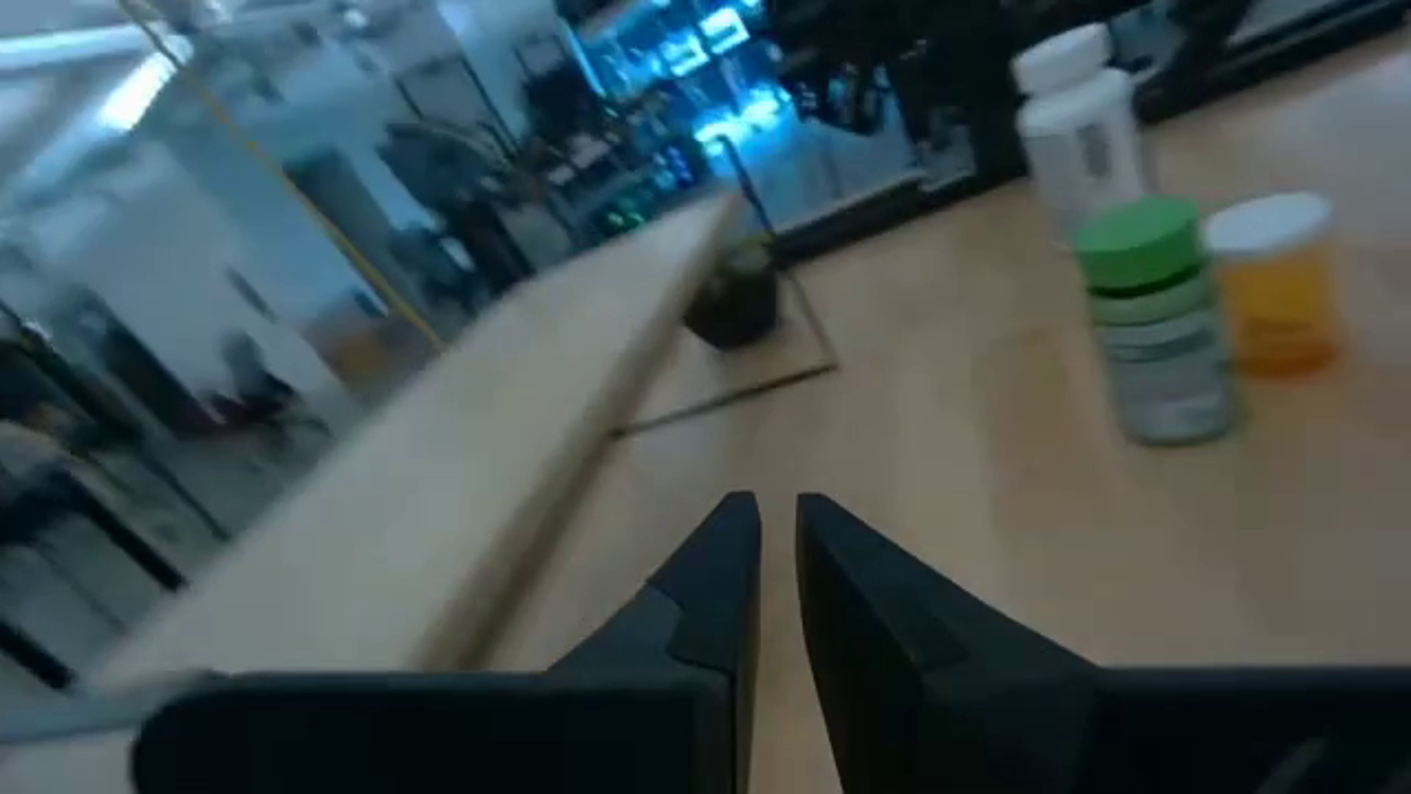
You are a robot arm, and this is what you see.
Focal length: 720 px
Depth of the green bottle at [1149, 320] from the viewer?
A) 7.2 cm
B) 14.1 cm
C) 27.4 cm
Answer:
C
